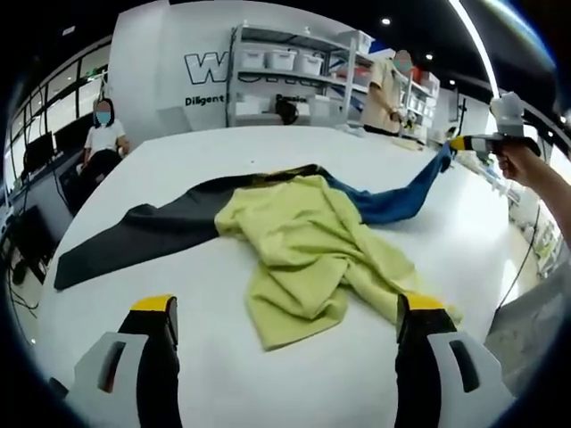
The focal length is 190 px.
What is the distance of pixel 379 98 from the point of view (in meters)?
1.167

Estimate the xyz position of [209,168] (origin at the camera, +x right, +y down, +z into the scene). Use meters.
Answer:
(-0.199, -0.113, 0.427)

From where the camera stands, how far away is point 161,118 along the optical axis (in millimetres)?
1297

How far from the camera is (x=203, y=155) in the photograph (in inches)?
19.83

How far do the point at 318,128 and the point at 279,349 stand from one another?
1135 mm

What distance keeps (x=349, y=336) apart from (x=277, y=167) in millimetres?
395

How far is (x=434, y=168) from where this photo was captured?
26.0cm

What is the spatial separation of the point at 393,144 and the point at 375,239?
109.3 cm

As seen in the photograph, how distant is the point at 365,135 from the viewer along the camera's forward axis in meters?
1.092

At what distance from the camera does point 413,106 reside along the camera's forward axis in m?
2.784

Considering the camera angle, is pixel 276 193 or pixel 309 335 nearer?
pixel 309 335

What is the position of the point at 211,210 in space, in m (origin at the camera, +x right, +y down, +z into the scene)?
(-0.120, -0.005, 0.270)

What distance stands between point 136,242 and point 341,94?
131.53 inches

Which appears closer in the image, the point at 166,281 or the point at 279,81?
the point at 166,281

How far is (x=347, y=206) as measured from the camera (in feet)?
1.009

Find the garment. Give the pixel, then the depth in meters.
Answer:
[304,236], 0.240 meters

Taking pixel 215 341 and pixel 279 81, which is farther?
pixel 279 81

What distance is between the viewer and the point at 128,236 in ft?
0.669
